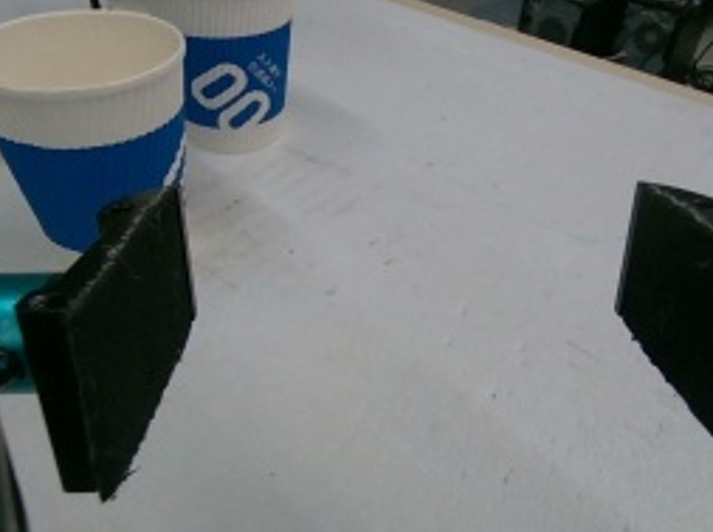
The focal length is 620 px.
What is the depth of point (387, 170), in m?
0.34
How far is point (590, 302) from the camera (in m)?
0.26
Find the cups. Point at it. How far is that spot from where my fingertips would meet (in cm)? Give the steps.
Where the fingertips would meet: pixel (406, 291), depth ≈ 11.2 cm
Cups: pixel (77, 130), depth ≈ 21.3 cm
Forward = object depth - fingertip depth = 21.3 - 11.2 = 10.1 cm
Right of the fingertips ≈ -10.7 cm
Down from the fingertips ≈ -5.0 cm
Total distance = √(forward² + right² + down²) = √(10.1² + (-10.7)² + (-5.0)²) = 15.5 cm
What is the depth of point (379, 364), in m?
0.23
